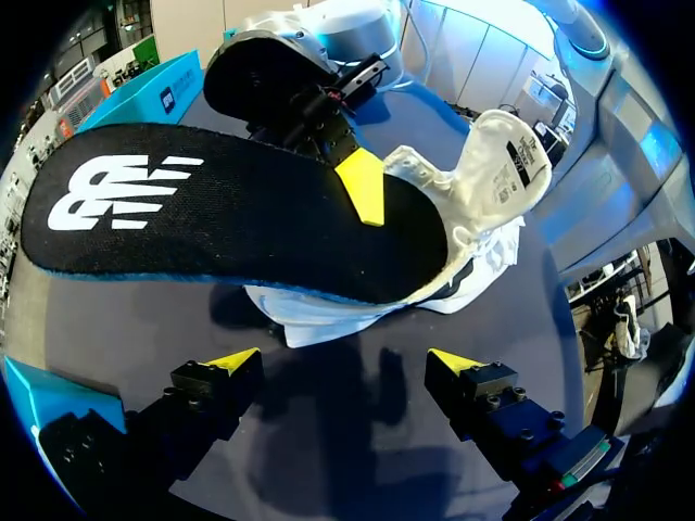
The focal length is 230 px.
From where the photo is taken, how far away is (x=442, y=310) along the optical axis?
0.677ft

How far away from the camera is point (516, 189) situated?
103mm

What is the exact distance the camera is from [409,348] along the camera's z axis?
0.198 metres

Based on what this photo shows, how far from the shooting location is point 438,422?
0.553 feet

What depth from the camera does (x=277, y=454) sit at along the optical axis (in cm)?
14.6

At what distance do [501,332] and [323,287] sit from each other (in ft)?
0.767

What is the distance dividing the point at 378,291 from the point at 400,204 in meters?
0.061

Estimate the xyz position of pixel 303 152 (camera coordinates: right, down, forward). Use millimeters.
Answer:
(-28, -76, 139)

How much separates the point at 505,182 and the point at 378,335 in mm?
162

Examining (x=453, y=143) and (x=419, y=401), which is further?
(x=453, y=143)

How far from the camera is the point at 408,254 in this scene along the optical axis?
0.127m

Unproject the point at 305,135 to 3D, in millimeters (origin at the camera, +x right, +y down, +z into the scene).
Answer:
(-27, -89, 137)

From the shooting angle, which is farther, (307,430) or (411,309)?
(411,309)

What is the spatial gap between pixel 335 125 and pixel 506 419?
16.2cm

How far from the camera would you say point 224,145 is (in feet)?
0.226

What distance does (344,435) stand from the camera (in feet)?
0.525

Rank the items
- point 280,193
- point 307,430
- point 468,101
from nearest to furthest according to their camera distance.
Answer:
point 280,193, point 307,430, point 468,101

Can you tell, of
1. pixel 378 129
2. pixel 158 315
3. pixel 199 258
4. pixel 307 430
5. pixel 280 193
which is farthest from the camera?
pixel 378 129

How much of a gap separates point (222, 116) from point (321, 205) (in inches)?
16.95

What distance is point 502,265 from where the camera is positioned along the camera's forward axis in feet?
0.605

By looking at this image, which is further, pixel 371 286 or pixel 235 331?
pixel 235 331

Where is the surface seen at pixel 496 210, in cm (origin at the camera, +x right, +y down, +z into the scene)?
(9.5, -3.5, 11.9)
